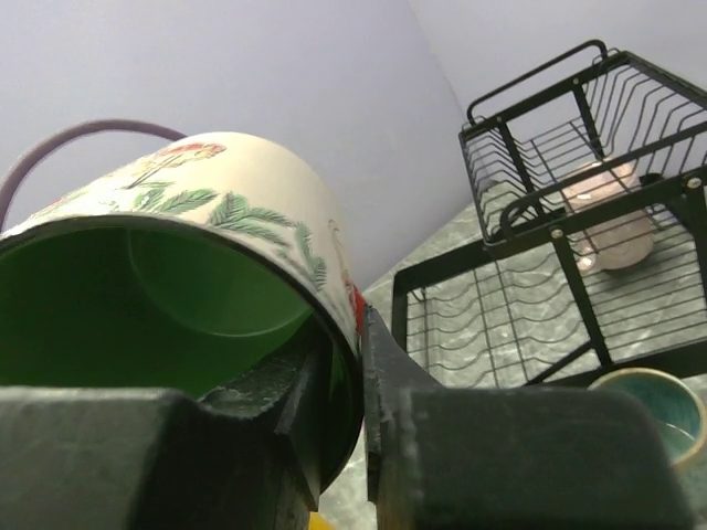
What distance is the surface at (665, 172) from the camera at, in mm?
Around 536 millimeters

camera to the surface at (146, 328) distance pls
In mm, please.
Around 159 millimeters

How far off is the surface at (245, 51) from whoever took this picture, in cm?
Around 71.2 centimeters

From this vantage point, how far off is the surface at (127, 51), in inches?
Around 25.6 inches

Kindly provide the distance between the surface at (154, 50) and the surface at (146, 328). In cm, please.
Around 66.1 centimeters

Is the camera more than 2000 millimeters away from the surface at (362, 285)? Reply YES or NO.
NO

